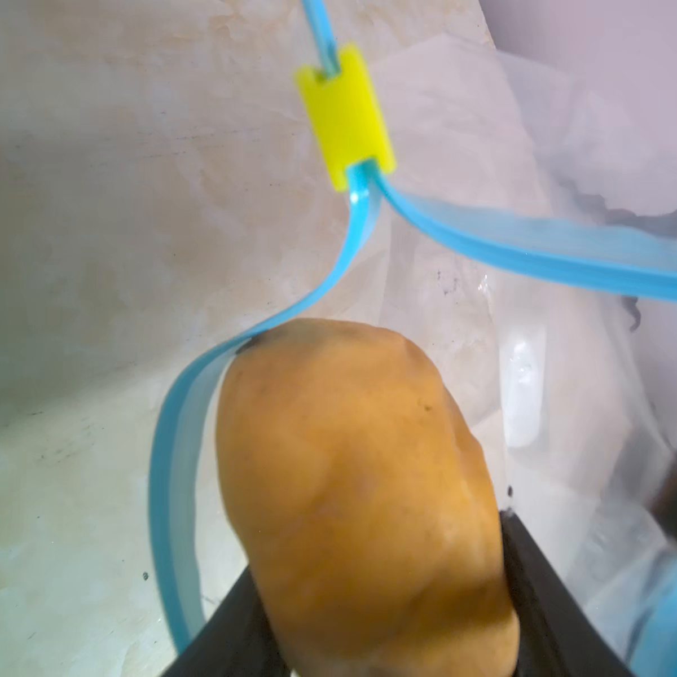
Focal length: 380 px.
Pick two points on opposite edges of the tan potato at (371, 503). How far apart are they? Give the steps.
True span ≈ 4.8 cm
Opposite edges: (233, 529), (491, 481)
Span in the image = √((491 − 233)² + (529 − 481)²) = 262 px
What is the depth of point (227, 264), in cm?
22.0
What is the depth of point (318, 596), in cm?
6.0
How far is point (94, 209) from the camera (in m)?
0.18
